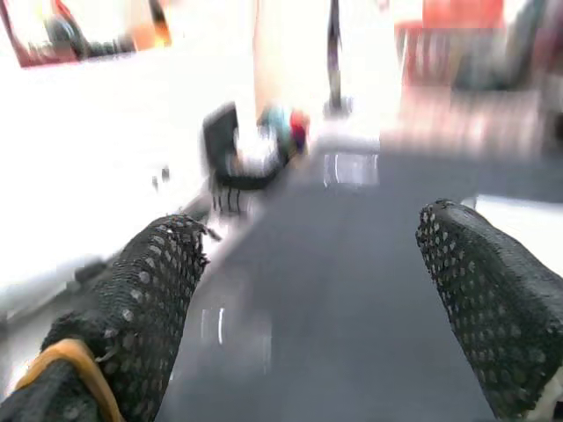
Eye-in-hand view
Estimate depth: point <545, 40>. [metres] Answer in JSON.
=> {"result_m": 0.896}
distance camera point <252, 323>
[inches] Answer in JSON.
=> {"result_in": 14.6}
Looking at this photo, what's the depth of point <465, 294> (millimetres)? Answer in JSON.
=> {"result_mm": 77}
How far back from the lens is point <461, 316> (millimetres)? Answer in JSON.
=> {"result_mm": 78}
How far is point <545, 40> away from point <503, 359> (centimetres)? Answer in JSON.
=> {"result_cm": 113.4}
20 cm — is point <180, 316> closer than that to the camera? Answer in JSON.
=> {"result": true}
